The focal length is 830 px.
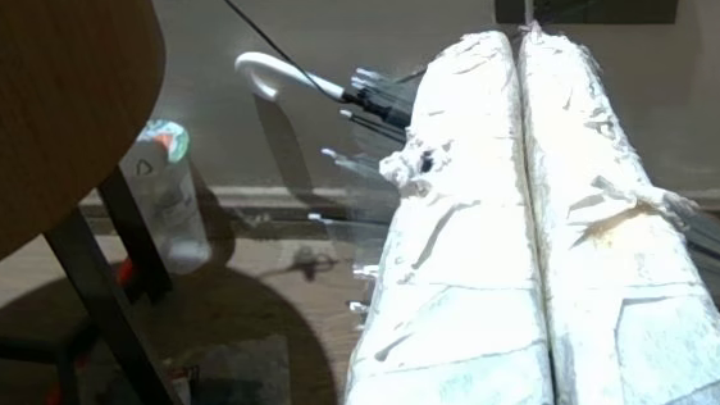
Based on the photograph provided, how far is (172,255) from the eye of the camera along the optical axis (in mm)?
1064

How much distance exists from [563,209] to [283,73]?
831 millimetres

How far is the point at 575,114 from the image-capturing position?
0.098 meters

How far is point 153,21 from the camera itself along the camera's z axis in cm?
61.2

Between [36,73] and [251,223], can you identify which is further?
[251,223]

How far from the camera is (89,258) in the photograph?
0.597m

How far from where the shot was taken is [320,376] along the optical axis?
963mm

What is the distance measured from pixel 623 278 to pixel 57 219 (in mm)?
494

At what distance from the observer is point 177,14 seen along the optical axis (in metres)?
0.885

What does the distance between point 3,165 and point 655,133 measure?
69.4cm

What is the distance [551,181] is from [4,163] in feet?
1.472

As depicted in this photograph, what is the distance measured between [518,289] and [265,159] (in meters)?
0.965

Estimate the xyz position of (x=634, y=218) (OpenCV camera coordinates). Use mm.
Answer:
(29, 2, 87)

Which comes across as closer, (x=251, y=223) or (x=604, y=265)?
(x=604, y=265)

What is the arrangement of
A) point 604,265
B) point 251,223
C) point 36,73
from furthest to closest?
point 251,223 > point 36,73 > point 604,265

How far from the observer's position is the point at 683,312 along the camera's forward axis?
0.257 ft

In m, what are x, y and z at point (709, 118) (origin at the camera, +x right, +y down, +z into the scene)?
(0.391, -0.093, 0.889)

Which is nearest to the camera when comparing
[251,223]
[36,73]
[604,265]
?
[604,265]

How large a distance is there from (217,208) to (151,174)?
148mm

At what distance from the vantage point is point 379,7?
32.97 inches

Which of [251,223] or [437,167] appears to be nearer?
[437,167]

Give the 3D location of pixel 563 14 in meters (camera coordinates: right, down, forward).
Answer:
(0.206, -0.190, 0.810)

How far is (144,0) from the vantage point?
59.4 centimetres
